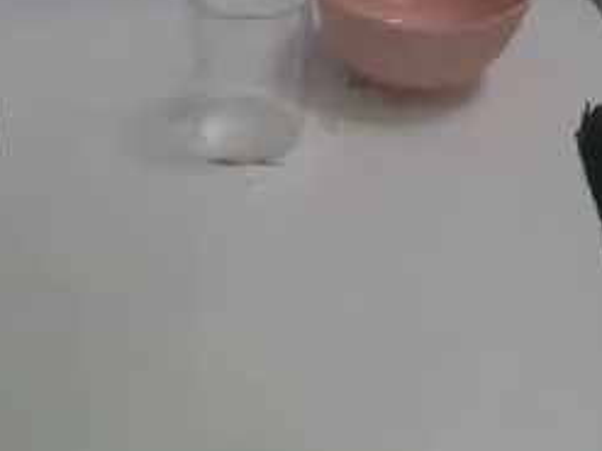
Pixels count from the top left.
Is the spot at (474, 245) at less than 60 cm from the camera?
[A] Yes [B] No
[A] Yes
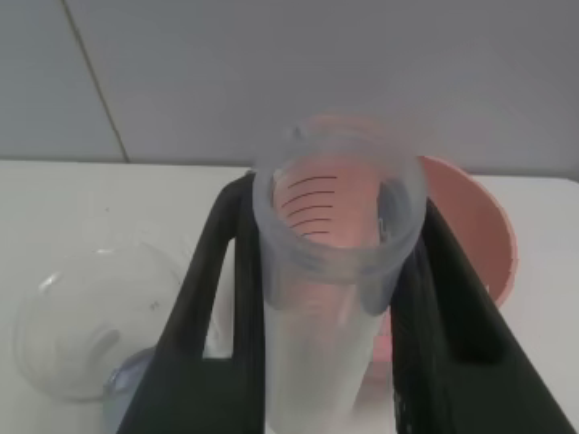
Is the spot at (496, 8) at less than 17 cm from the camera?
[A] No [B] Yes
[A] No
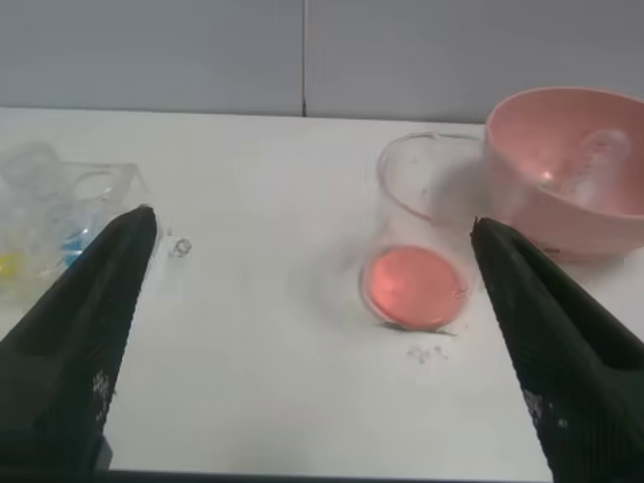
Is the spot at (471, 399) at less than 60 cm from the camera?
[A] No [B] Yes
[B] Yes
